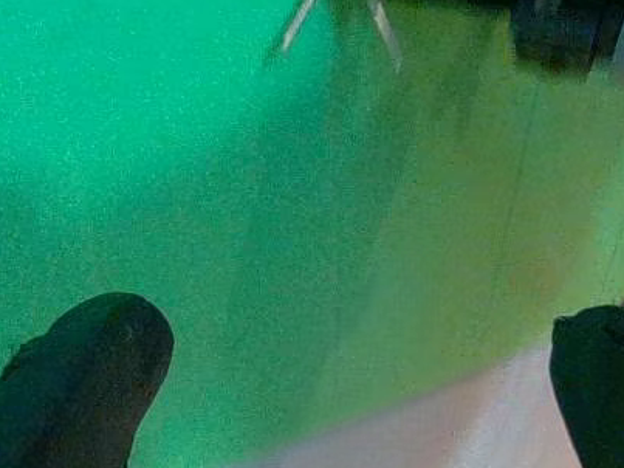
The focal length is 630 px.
What distance is the surface at (203,178) from the camera at?
A: 55.6 centimetres
B: 26.4 centimetres
B
I'm trying to figure out how much farther back the surface at (350,414) is than the surface at (336,99). Any idea?
A: 25.8 centimetres
B: 11.9 centimetres
B
quick q: the surface at (198,203) under 54 centimetres from the cam?
A: No
B: Yes
B
